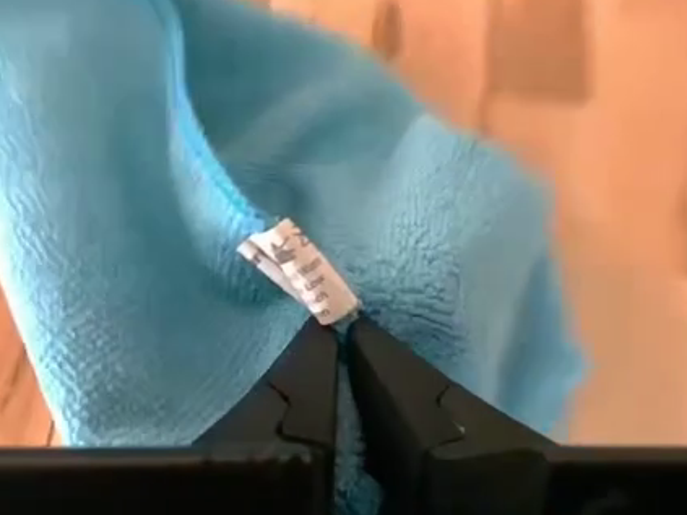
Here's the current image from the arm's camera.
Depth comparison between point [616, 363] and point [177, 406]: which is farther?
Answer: Point [616, 363], by depth.
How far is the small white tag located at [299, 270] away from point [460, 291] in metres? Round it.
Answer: That's roughly 0.04 meters.
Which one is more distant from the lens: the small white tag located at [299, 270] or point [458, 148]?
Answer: Point [458, 148], by depth.
